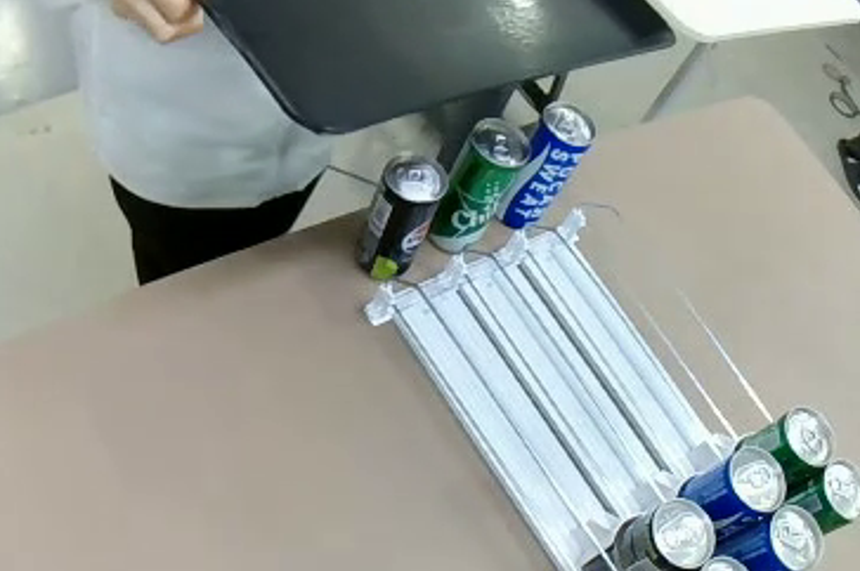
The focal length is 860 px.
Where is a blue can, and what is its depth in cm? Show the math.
Pixel: (738, 494)
Endpoints: (720, 465), (755, 521)
Size in the image = √((755 − 720)² + (521 − 465)²) = 66 px
True size ≈ 4.9 cm
Distance = focal length × true size / size in the image = 860 × 4.9 / 66 = 63.8 cm
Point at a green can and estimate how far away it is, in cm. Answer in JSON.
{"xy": [837, 496], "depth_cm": 63.1}
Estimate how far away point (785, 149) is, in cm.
105.1
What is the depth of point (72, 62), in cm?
178.2
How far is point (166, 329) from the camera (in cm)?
65.1
